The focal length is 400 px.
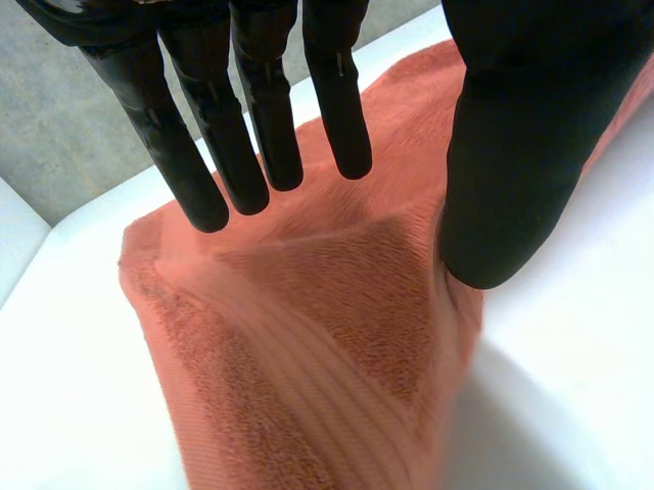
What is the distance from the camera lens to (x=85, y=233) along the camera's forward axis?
502 millimetres

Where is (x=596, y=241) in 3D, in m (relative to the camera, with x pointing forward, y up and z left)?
(0.178, 0.003, -0.120)

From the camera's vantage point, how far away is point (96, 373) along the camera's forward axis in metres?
0.24

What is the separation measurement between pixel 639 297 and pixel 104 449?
0.787 ft

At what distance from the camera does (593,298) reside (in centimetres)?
15.8

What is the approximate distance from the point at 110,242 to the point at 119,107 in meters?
0.28

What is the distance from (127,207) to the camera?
51.1 cm

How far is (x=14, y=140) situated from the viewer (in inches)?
22.55

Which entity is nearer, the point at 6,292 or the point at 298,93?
the point at 6,292

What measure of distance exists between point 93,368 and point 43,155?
49.4cm

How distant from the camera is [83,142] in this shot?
60.2 cm

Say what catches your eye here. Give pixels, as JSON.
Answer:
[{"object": "towel", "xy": [337, 338]}]

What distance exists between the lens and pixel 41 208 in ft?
2.03

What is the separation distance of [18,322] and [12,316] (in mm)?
29

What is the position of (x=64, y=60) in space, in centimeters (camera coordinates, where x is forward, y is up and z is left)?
(55.3, 26.1, 36.6)

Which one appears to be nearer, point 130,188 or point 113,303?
point 113,303

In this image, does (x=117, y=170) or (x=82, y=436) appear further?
(x=117, y=170)

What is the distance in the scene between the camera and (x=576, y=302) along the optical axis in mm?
159
